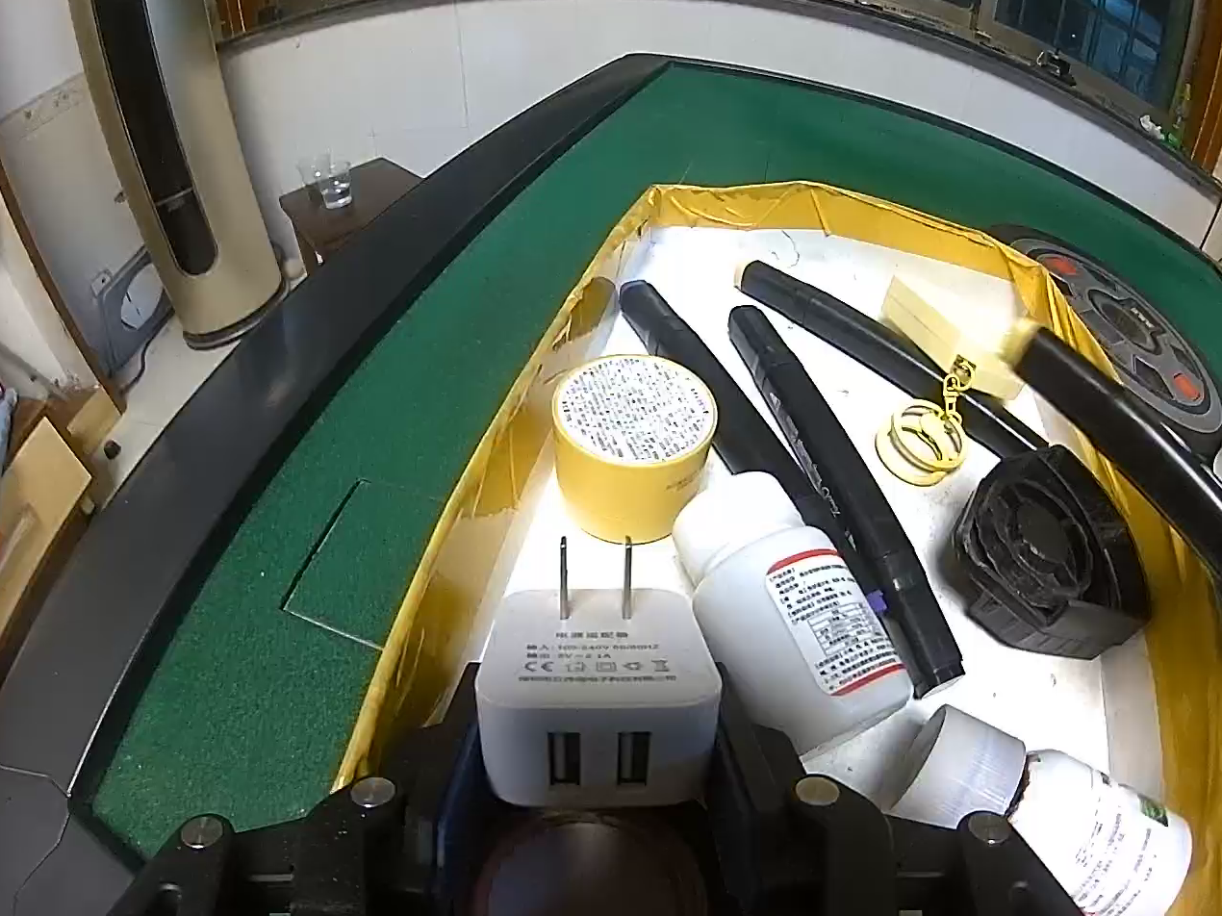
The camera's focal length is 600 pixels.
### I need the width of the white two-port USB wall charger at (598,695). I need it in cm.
4.0 cm

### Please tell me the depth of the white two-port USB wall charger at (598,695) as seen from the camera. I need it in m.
0.092 m

